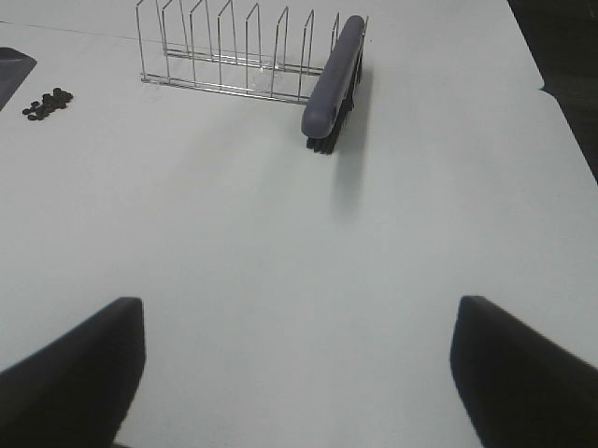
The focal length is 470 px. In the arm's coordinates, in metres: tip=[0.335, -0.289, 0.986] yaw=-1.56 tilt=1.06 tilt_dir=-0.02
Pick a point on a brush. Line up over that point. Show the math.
Brush: at (332, 79)
Spot straight below the gripper: below the image
Error right in the image ≈ 0.047 m
Error up in the image ≈ 0.336 m
Image right, in the arm's axes = (cos(yaw), sin(yaw)) = (cos(-1.56), sin(-1.56)) = (0.011, -1.000)
Image up, in the arm's axes = (-sin(yaw), cos(yaw)) = (1.000, 0.011)
Move = error right × image right + error up × image up = 0.047 × (0.011, -1.000) + 0.336 × (1.000, 0.011) = (0.337, -0.043) m
Goal = tip + move = (0.335, -0.289) + (0.337, -0.043) = (0.672, -0.332) m
Length of the move = √(0.337² + (-0.043)²) = 0.340 m
Lined up already (within 0.02 m)? 0.340 ≥ 0.02, so no
